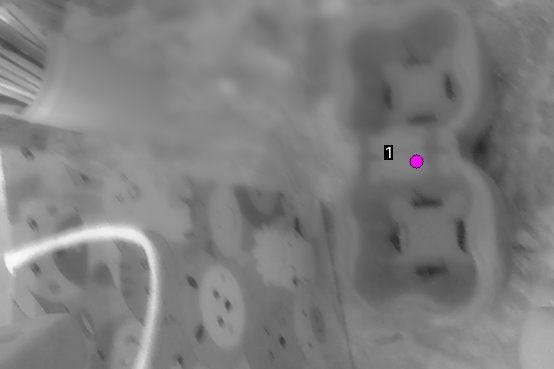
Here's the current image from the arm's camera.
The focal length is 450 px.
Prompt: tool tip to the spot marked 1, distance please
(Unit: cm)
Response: Around 21.4 cm.

